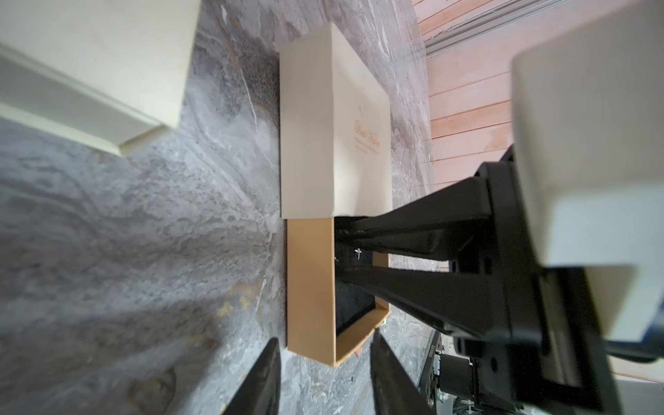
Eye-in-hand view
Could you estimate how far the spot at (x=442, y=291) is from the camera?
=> ~0.098 m
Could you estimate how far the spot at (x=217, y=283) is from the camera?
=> ~0.096 m
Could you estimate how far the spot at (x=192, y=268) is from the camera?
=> ~0.088 m
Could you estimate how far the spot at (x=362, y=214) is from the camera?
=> ~0.139 m
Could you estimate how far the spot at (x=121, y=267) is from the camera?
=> ~0.071 m
